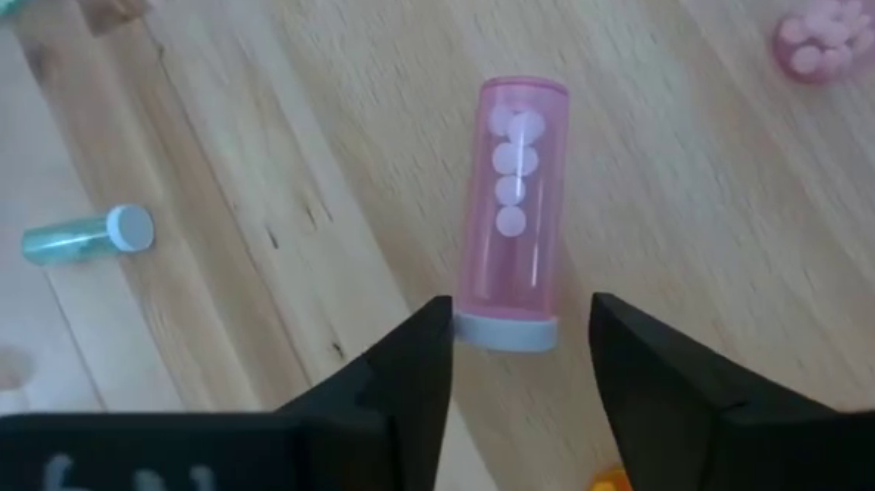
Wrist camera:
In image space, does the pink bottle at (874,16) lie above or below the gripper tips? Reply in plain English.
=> The pink bottle at (874,16) appears above the gripper tips in the 2D image.
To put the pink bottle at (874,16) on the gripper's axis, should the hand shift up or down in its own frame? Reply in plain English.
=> To aim directly at the pink bottle at (874,16), the end effector must shift, in its own frame, up.
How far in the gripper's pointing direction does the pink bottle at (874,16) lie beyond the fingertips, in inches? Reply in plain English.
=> The forward distance from the fingertips along the gripper's axis to the pink bottle at (874,16) is 1.4 inches.
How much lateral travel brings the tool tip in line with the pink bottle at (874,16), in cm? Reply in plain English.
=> The sideways correction needed to align the end effector with the pink bottle at (874,16) is 9.0 centimeters right.
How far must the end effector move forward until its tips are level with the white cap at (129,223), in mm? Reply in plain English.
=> Moving straight along its axis, the tool tip reaches the level of the white cap at (129,223) after 157 millimeters.
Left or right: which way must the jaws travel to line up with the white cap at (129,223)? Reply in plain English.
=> To bring the tool in line with the white cap at (129,223), nudge it left.
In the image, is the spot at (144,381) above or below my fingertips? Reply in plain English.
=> The spot at (144,381) appears below the fingertips in the image.
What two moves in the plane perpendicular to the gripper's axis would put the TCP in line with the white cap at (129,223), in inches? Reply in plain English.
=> The sideways and vertical offset from the gripper's axis to the white cap at (129,223) is 8.2 inches left and 1.3 inches down.
